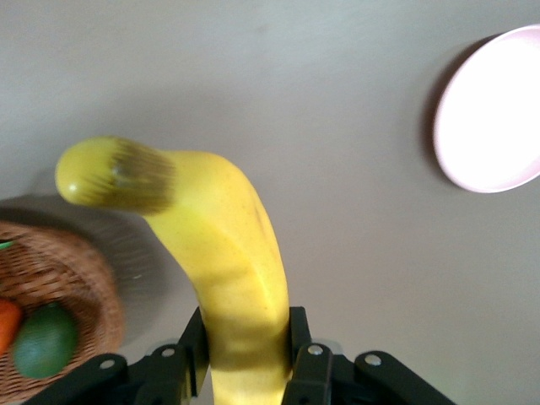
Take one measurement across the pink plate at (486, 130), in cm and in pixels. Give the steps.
True size: about 18.2 cm
Edges: (486, 44), (486, 191)
Size in pixels = 191 - 44 = 147 px
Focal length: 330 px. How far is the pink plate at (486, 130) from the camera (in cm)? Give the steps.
Distance = focal length * true size / size in pixels = 330 * 18.2 / 147 = 40.9 cm
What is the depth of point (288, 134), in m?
0.392
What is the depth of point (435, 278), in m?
0.507
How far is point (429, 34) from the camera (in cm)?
36.8
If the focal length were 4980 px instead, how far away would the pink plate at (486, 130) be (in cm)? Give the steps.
Distance = focal length * true size / size in pixels = 4980 * 18.2 / 147 = 616.6 cm
